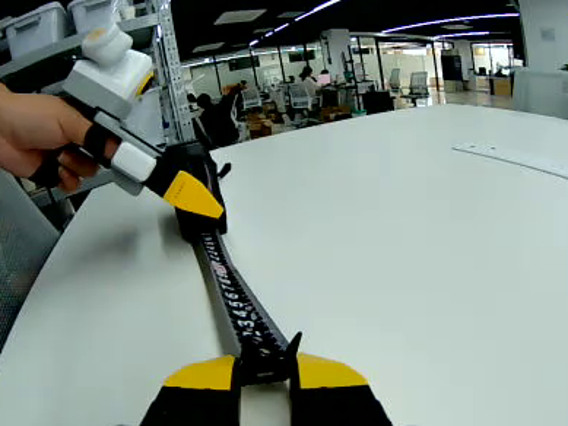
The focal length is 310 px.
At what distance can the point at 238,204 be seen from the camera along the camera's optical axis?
1.123ft

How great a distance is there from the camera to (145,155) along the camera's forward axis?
0.22 metres

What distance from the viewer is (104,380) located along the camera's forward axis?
12.8cm

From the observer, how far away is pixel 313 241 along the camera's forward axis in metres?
0.24

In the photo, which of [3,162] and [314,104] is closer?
[3,162]

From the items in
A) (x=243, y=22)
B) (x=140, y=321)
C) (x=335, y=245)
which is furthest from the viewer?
(x=243, y=22)

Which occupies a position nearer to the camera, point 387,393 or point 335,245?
point 387,393

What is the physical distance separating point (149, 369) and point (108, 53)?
0.24m

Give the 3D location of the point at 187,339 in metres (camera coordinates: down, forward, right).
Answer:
(0.071, 0.156, -0.053)

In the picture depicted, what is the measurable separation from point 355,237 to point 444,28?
6770 mm

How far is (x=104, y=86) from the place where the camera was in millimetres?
210

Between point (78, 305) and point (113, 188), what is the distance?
1.363 ft

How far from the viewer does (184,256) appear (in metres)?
0.25

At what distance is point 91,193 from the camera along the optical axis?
564 millimetres

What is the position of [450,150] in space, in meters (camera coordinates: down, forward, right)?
(-0.093, 0.415, 0.254)

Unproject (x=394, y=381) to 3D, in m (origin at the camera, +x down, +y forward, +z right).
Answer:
(0.072, 0.113, 0.049)

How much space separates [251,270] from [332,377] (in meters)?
0.14

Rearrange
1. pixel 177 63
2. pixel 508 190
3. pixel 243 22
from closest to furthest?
pixel 508 190
pixel 177 63
pixel 243 22

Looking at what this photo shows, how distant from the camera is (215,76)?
5.41 metres

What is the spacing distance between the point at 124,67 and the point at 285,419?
278mm

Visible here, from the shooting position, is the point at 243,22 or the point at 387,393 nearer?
the point at 387,393

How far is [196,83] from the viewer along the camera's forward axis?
5378 millimetres

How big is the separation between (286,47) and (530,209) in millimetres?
6048
